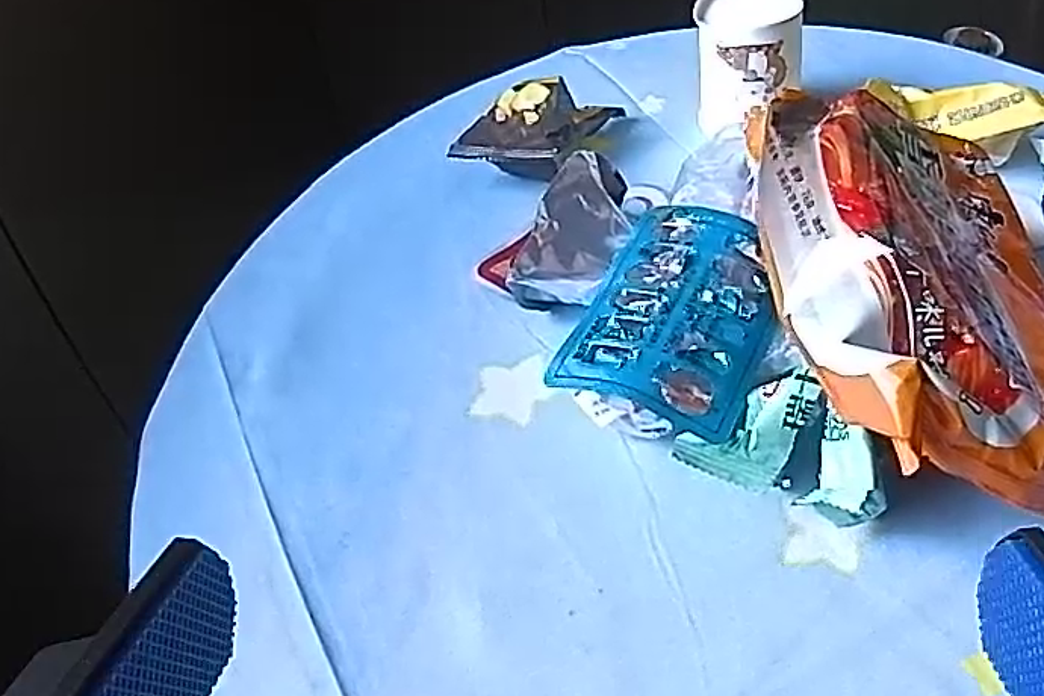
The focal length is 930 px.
Suppose the photo fades out column by column, beginning on the left. Is the white paper cup gone before the middle of the picture? no
If the white paper cup were knocked straight sideways toward the farther of the photo's left and right edges, which edge would it head for, left or right? left
